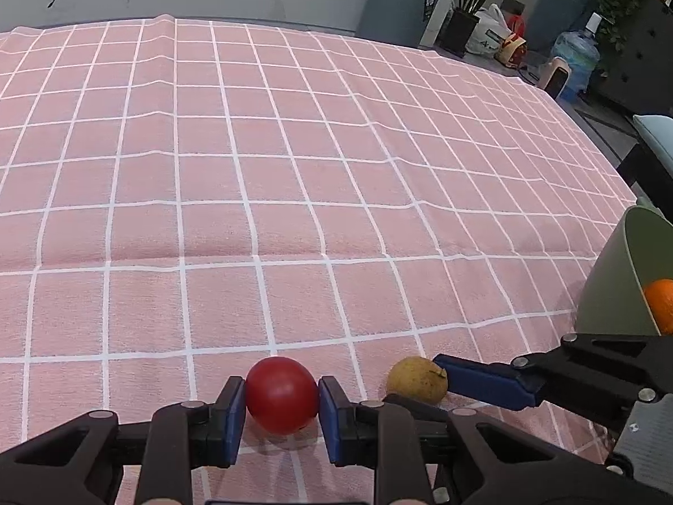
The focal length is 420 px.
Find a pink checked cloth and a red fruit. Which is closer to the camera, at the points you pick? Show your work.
Pink checked cloth: pixel (183, 181), depth: about 24.4 cm
Red fruit: pixel (283, 394), depth: about 14.3 cm
Comparison: 14.3 < 24.4
Closer: red fruit
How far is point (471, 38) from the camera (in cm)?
167.0
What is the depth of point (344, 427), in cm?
10.4
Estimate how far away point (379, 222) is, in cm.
25.9
